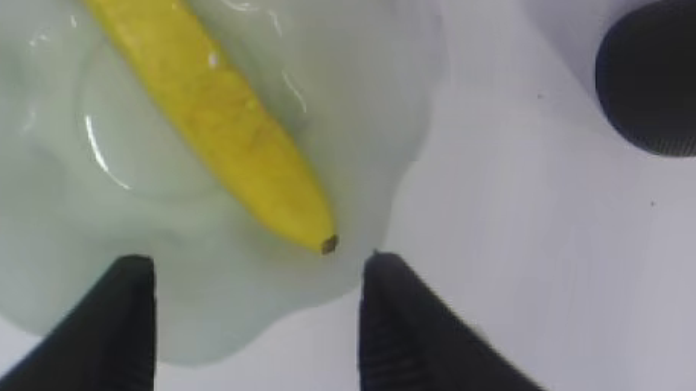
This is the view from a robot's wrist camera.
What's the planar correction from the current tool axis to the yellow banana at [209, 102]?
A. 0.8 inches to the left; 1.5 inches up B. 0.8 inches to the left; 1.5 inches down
B

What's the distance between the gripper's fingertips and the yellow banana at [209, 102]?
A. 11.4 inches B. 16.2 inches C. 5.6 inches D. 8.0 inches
D

